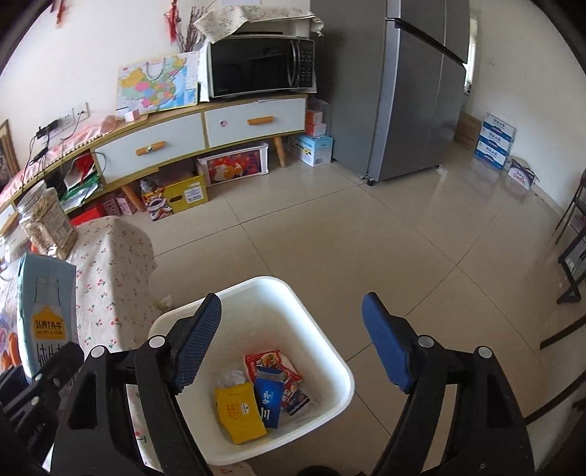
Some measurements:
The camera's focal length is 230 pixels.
pixel x=154, y=70 distance to camera: 660 mm
pixel x=130, y=133 distance to camera: 632 mm
pixel x=307, y=218 distance to camera: 866 mm
pixel x=314, y=181 distance to camera: 1071 mm
pixel x=203, y=264 distance to camera: 692 mm
